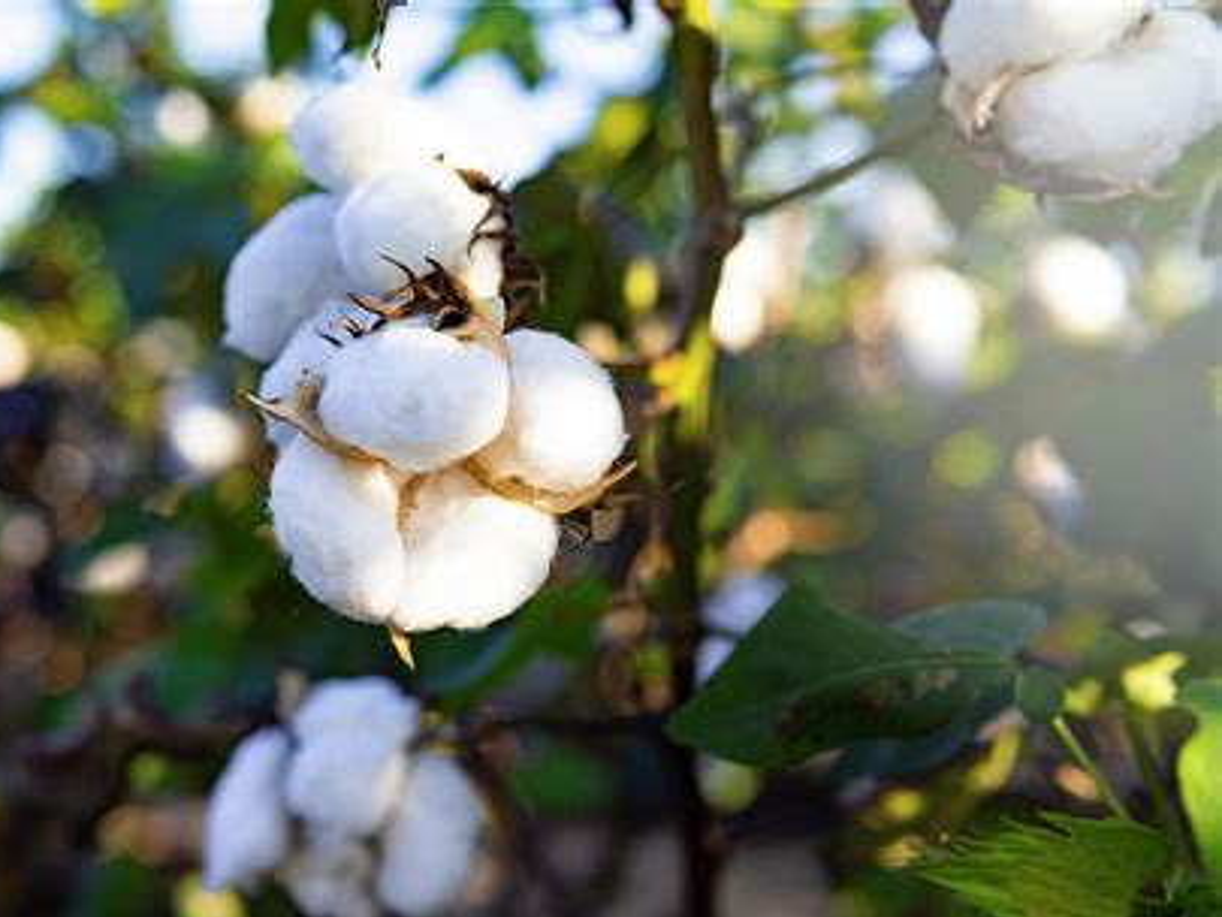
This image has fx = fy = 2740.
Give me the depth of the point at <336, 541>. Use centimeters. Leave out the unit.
43.4
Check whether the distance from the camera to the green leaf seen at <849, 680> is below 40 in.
Yes.
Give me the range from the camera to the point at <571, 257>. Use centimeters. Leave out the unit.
61.4
